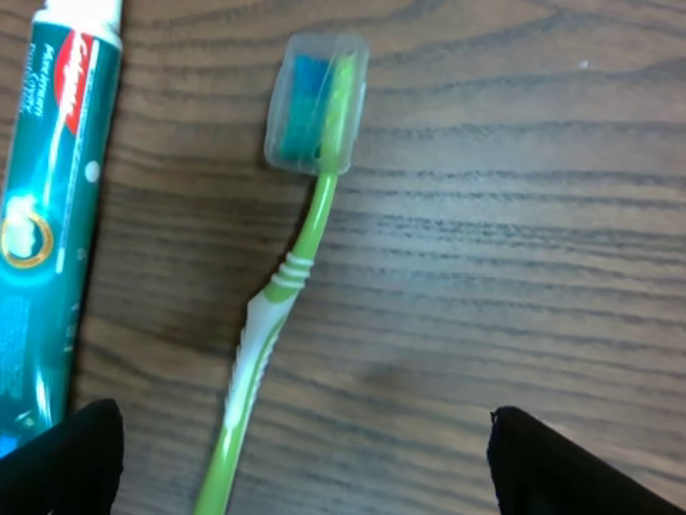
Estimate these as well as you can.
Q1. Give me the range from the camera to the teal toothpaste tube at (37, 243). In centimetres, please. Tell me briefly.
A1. The teal toothpaste tube at (37, 243) appears at a camera distance of 11.5 cm.

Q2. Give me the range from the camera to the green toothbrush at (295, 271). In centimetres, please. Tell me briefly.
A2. The green toothbrush at (295, 271) appears at a camera distance of 12.9 cm.

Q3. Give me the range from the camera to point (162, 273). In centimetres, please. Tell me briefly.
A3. Point (162, 273) appears at a camera distance of 13.4 cm.

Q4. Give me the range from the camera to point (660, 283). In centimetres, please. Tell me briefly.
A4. Point (660, 283) appears at a camera distance of 14.4 cm.

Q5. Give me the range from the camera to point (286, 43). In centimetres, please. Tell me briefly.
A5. Point (286, 43) appears at a camera distance of 13.5 cm.

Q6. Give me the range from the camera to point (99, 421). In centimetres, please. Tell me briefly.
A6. Point (99, 421) appears at a camera distance of 8.2 cm.

